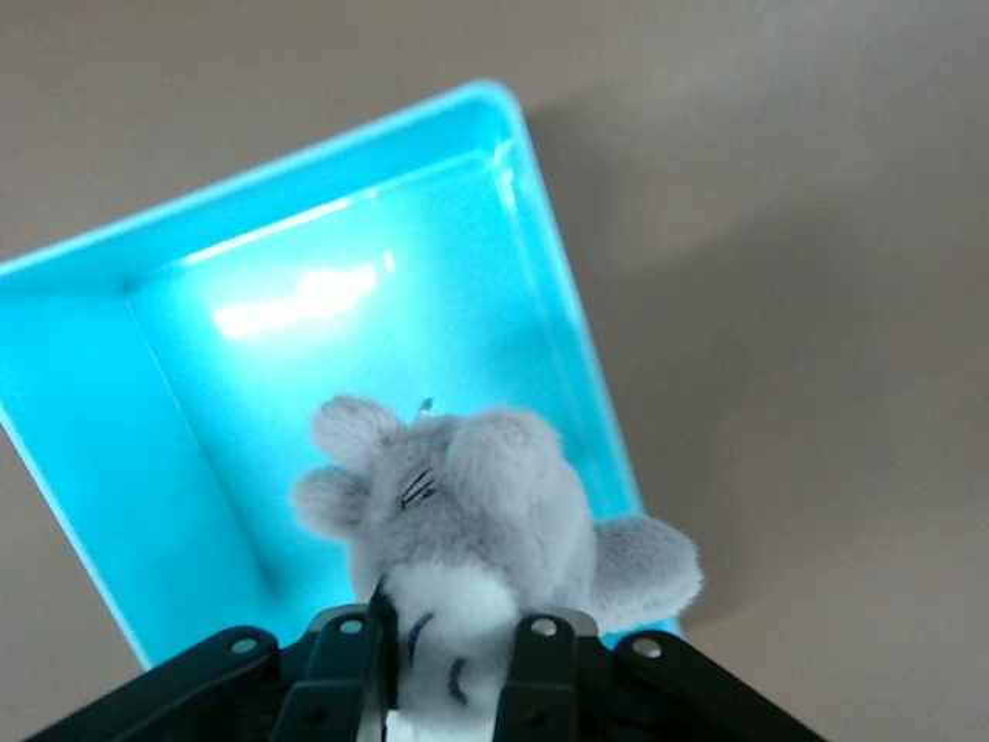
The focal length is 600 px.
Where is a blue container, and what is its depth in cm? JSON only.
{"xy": [387, 263], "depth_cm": 33.0}
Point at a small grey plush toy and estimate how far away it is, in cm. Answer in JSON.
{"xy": [465, 510], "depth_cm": 13.5}
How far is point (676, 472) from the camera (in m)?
0.36
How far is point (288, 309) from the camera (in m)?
0.34
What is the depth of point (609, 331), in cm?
34.2
